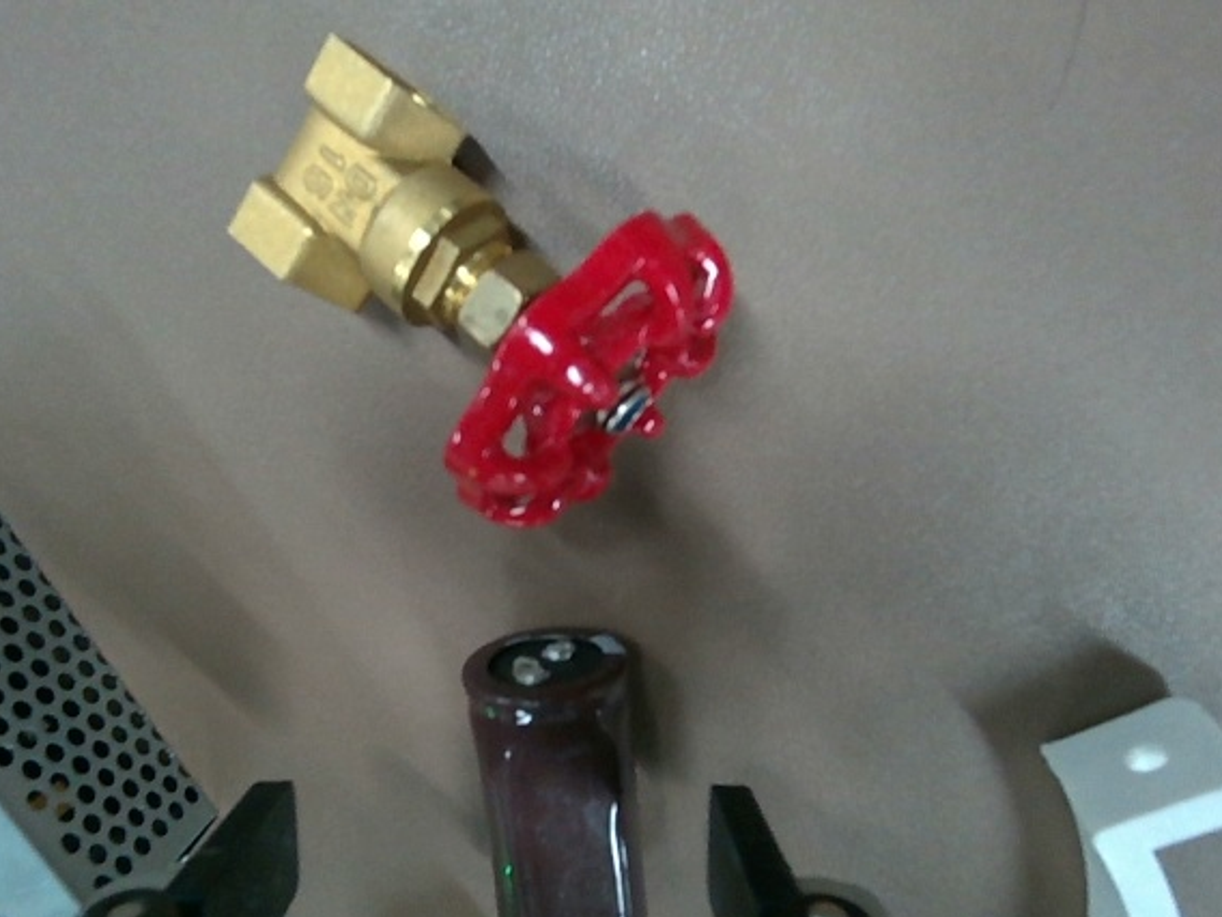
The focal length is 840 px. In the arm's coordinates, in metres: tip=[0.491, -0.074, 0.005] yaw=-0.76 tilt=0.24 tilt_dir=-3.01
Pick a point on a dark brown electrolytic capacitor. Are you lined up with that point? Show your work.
Dark brown electrolytic capacitor: pixel (556, 810)
Where the gripper would land: (501, 841)
Gap right in the image ~ 0.014 m
Gap up in the image ~ 0.019 m
Image right, in the arm's axes = (cos(yaw), sin(yaw)) = (cos(-0.76), sin(-0.76)) = (0.725, -0.689)
Image up, in the arm's axes = (-sin(yaw), cos(yaw)) = (0.689, 0.725)
Move = gap right * image right + gap up * image up = 0.014 * (0.725, -0.689) + 0.019 * (0.689, 0.725) = (0.023, 0.004) m
Goal = tip + move = (0.491, -0.074) + (0.023, 0.004) = (0.514, -0.070) m
Distance to move = sqrt(0.023**2 + 0.004**2) = 0.023 m
Lined up (within 0.02 m)? 0.023 >= 0.02, so no
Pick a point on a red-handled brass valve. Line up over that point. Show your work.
Red-handled brass valve: pixel (590, 367)
Where the gripper would land: (501, 841)
Gap right in the image ~ 0.022 m
Gap up in the image ~ 0.096 m
Image right, in the arm's axes = (cos(yaw), sin(yaw)) = (cos(-0.76), sin(-0.76)) = (0.725, -0.689)
Image up, in the arm's axes = (-sin(yaw), cos(yaw)) = (0.689, 0.725)
Move = gap right * image right + gap up * image up = 0.022 * (0.725, -0.689) + 0.096 * (0.689, 0.725) = (0.082, 0.054) m
Goal = tip + move = (0.491, -0.074) + (0.082, 0.054) = (0.573, -0.020) m
Distance to move = sqrt(0.082**2 + 0.054**2) = 0.098 m
Lined up before moving (within 0.02 m)? 0.098 >= 0.02, so no
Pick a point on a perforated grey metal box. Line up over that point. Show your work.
Perforated grey metal box: pixel (11, 670)
Where the gripper would land: (501, 841)
Gap right in the image ~ -0.098 m
Gap up in the image ~ 0.034 m
Image right, in the arm's axes = (cos(yaw), sin(yaw)) = (cos(-0.76), sin(-0.76)) = (0.725, -0.689)
Image up, in the arm's axes = (-sin(yaw), cos(yaw)) = (0.689, 0.725)
Move = gap right * image right + gap up * image up = -0.098 * (0.725, -0.689) + 0.034 * (0.689, 0.725) = (-0.048, 0.092) m
Goal = tip + move = (0.491, -0.074) + (-0.048, 0.092) = (0.443, 0.018) m
Distance to move = sqrt((-0.048)**2 + 0.092**2) = 0.104 m
Lined up before moving (within 0.02 m)? 0.104 >= 0.02, so no
